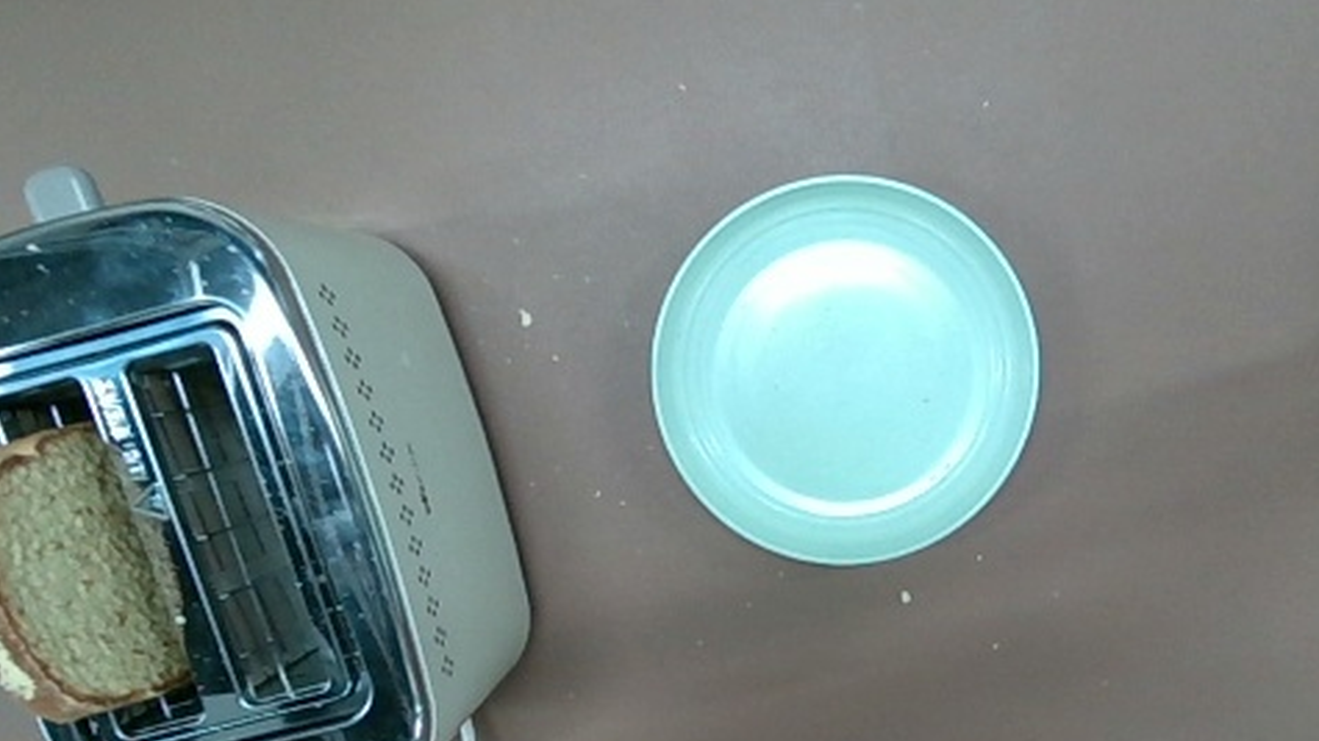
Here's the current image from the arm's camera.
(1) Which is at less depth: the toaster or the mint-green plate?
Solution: the toaster
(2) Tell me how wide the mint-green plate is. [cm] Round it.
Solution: 20 cm
